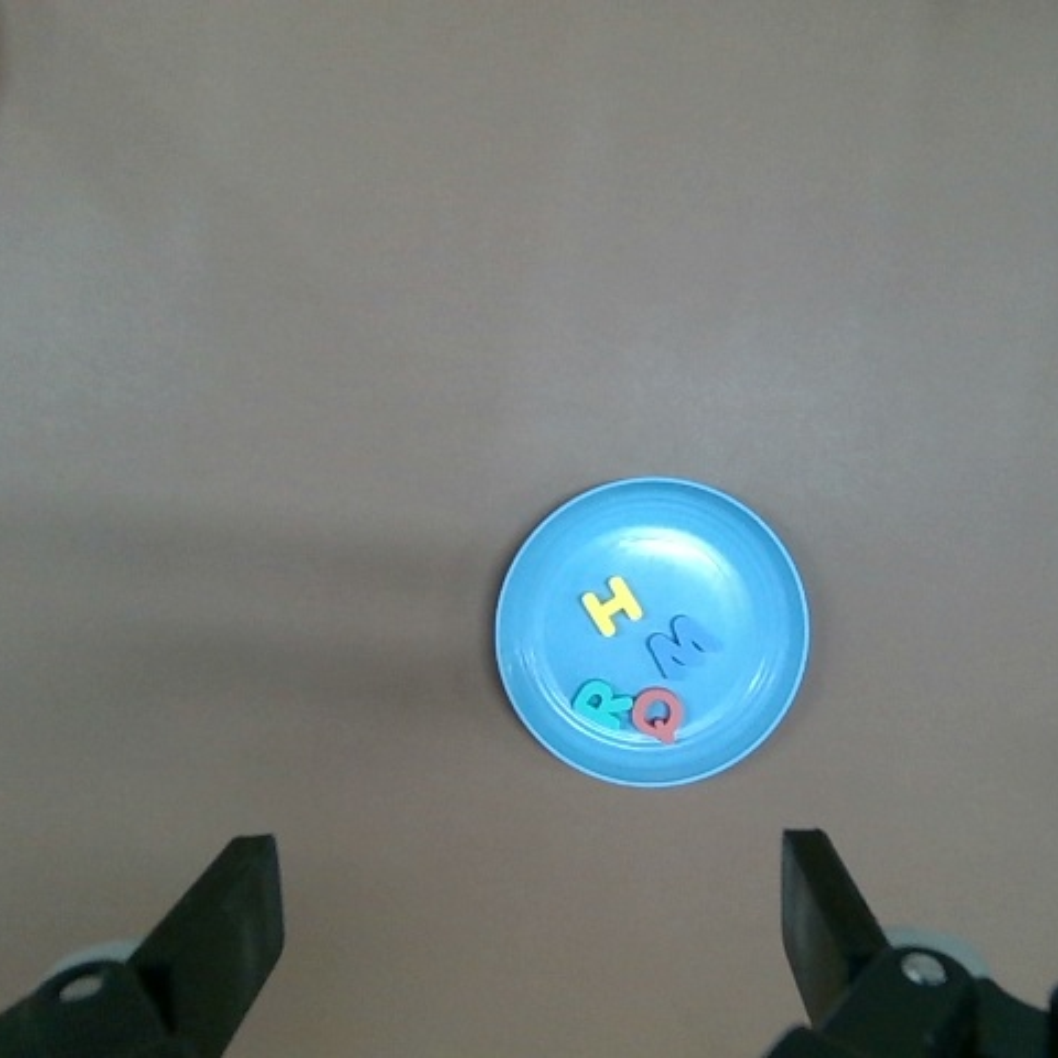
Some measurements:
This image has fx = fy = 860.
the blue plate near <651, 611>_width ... 7.7 inches
